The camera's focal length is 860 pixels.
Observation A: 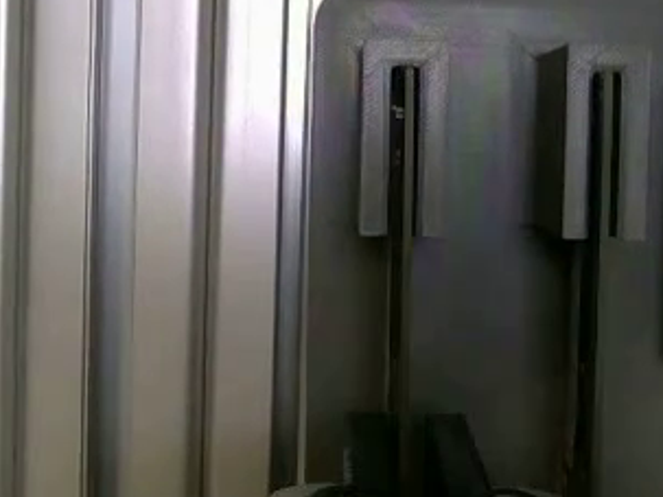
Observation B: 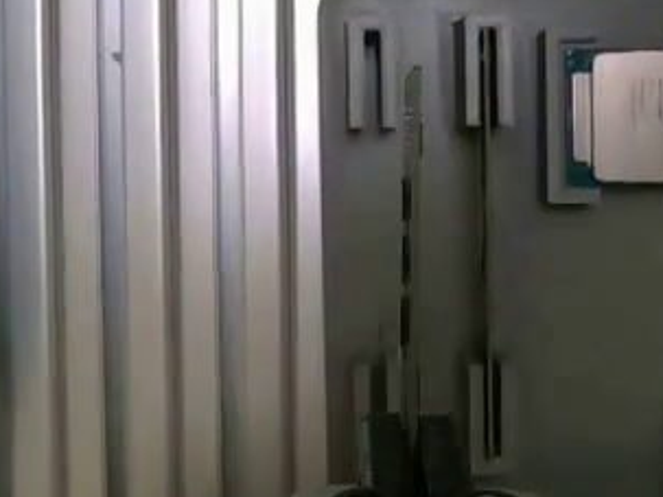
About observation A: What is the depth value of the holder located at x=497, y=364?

~0.178 m

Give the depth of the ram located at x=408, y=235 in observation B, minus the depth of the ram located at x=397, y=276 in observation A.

0.129 m

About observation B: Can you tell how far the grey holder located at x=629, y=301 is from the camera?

~0.302 m

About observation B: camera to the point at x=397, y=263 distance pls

~0.298 m

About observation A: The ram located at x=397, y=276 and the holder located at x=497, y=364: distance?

~0.029 m

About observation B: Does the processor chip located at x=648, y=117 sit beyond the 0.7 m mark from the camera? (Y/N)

N

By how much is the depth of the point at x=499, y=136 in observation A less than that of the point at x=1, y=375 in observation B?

0.130 m

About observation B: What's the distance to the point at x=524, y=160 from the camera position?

~0.295 m

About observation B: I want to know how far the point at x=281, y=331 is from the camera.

~0.306 m

